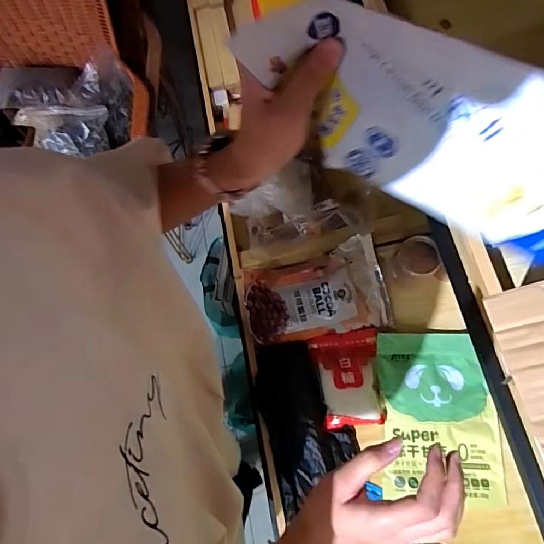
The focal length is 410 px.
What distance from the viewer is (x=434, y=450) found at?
0.999 feet

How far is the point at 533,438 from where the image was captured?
0.457 meters

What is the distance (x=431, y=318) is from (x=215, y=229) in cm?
106.0

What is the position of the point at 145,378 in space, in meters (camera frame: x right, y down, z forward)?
(-0.103, 0.087, 0.331)

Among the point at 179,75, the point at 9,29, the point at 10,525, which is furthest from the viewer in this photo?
the point at 179,75

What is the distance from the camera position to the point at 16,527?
0.186 meters

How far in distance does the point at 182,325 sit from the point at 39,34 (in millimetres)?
1083

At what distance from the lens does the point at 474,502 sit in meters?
0.781

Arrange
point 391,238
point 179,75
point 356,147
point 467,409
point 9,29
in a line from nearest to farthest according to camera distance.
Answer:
point 356,147 → point 467,409 → point 391,238 → point 9,29 → point 179,75

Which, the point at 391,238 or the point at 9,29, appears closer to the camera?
the point at 391,238

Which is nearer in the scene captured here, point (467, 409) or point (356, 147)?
point (356, 147)

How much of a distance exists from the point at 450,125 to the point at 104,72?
1193 mm

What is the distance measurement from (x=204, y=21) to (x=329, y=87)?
1.228m

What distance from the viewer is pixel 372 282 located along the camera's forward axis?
883 millimetres

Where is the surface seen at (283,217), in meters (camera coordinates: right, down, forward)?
(0.026, -0.126, 0.936)

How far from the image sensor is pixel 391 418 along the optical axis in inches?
32.62

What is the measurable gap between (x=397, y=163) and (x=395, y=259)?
0.637 meters

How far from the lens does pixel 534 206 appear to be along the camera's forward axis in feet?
0.749

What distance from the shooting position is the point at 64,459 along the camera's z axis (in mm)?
232

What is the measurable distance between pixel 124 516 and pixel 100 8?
3.783 feet

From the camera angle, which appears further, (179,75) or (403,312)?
(179,75)

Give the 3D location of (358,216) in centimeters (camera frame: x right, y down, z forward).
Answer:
(20.2, -12.9, 94.8)

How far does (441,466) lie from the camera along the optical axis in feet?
0.981
